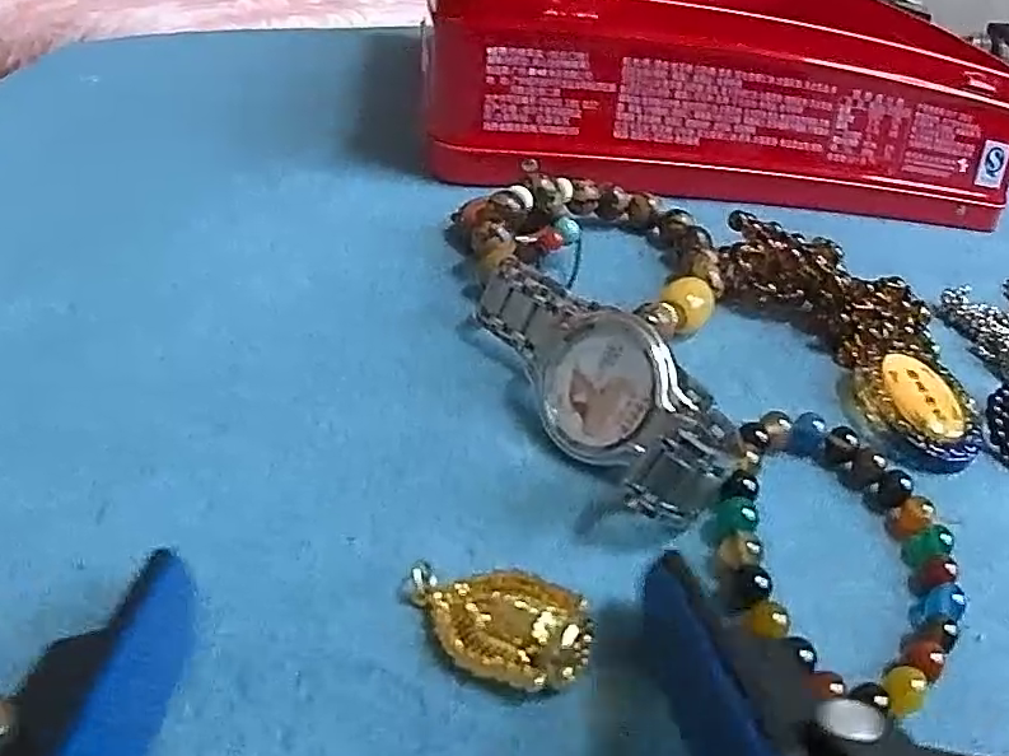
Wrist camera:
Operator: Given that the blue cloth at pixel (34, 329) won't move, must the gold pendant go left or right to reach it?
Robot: left
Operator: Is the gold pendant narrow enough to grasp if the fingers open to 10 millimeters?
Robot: nope
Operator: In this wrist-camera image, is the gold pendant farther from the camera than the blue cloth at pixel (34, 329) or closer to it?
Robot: closer
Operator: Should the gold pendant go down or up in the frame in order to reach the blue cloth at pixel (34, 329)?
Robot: up
